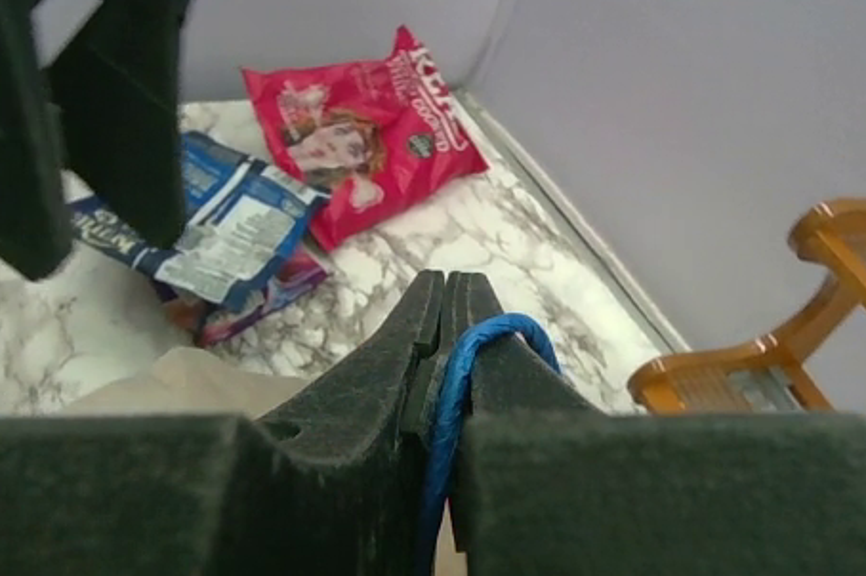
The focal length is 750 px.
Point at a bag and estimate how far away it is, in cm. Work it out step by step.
Location: (371, 132)
Edges: (329, 65), (404, 209)
Size in the image = √((404 − 329)² + (209 − 65)²) = 162 px
Physical size ≈ 16.1 cm
Distance from the camera = focal length × physical size ÷ size in the image = 750 × 16.1 ÷ 162 = 74.5 cm
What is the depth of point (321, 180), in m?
0.69
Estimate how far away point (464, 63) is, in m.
1.00
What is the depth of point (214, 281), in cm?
51.7
